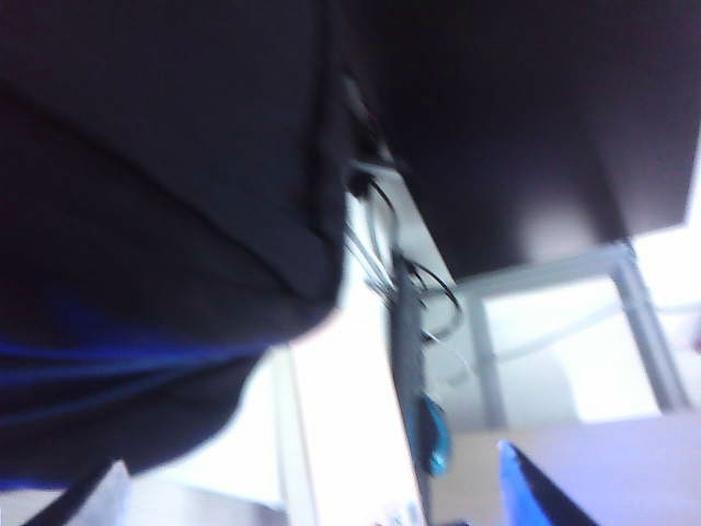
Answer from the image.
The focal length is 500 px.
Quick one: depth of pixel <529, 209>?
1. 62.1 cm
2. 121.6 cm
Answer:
1.
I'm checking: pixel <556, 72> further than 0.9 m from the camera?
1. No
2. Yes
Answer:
1.
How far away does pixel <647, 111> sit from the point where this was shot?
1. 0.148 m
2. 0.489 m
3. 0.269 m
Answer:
2.
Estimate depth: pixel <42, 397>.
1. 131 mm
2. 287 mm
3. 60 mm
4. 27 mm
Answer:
1.
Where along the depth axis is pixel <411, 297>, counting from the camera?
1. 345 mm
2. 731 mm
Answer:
2.
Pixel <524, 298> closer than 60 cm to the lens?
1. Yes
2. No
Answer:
2.
